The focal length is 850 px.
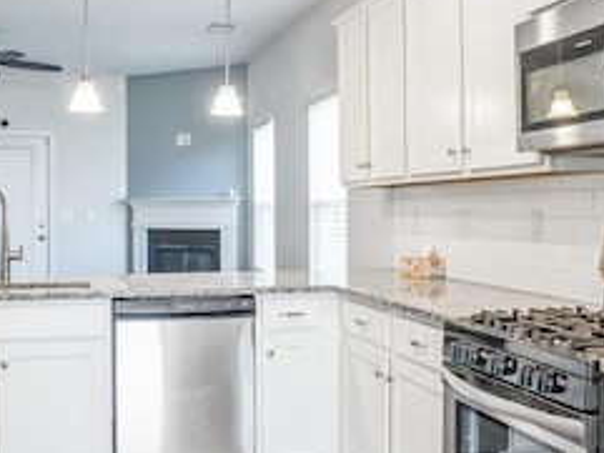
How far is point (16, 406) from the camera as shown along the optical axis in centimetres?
340

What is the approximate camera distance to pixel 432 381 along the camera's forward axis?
2831 millimetres

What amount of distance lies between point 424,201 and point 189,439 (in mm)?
1666

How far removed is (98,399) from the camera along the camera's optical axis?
3492 mm

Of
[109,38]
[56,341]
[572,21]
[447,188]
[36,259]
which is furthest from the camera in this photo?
[36,259]

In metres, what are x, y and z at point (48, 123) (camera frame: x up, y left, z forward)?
(1.04, 2.57, 8.56)

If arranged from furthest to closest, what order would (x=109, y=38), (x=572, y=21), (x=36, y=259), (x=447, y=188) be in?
(x=36, y=259)
(x=109, y=38)
(x=447, y=188)
(x=572, y=21)

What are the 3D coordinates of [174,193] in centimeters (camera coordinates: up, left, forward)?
(34, 132, 875)

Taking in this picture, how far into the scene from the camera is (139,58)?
26.2 ft

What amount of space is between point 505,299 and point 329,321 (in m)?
0.84

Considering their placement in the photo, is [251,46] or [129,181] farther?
[129,181]

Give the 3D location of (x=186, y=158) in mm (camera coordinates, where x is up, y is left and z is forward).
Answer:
(703, 1195, 8760)

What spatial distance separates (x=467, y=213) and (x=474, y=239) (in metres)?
0.13

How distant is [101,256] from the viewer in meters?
8.76

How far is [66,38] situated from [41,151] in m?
1.69

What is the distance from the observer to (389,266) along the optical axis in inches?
187

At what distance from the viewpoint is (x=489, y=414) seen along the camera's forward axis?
91.4 inches

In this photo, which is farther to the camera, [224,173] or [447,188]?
[224,173]

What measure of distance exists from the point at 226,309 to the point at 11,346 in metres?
0.89

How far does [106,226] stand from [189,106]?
151 cm

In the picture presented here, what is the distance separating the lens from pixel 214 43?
746 cm

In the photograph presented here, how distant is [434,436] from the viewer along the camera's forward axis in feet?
9.26

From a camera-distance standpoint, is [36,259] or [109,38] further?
[36,259]
